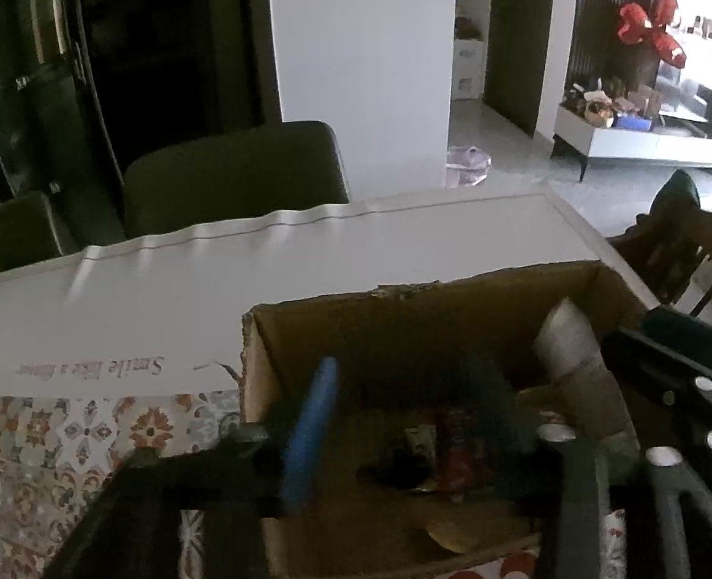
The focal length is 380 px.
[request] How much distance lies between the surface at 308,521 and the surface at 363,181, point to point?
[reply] Roughly 4.2 ft.
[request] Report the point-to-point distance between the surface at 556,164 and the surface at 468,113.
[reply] Roughly 3.4 ft.
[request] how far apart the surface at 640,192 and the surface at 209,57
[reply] Roughly 8.1 ft.
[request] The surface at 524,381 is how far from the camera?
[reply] Roughly 0.9 ft.
